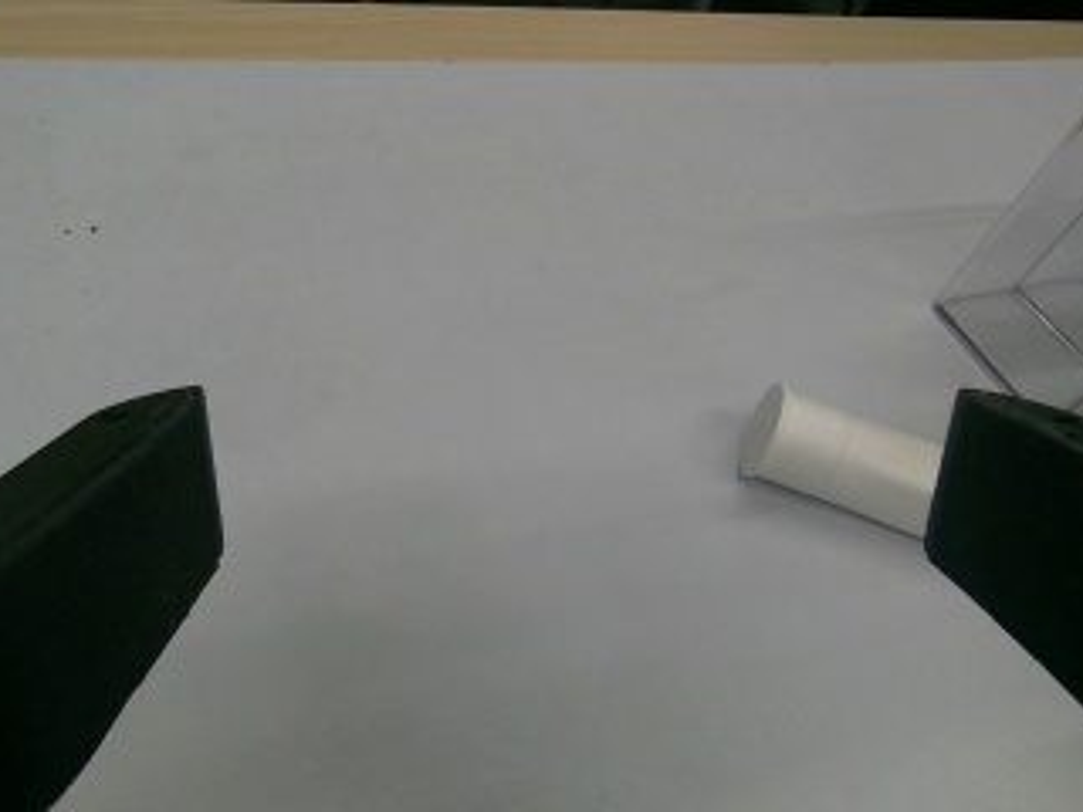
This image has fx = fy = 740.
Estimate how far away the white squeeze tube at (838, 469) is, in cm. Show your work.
Actual size ≈ 2.2 cm
Endpoints: (829, 498), (857, 418)
Size in the image = √((857 - 829)² + (498 - 418)²) = 85 px
Distance from the camera = focal length × actual size / size in the image = 740 × 2.2 / 85 = 19.2 cm
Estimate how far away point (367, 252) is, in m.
0.240
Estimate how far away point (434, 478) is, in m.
0.191
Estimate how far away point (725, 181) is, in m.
0.297
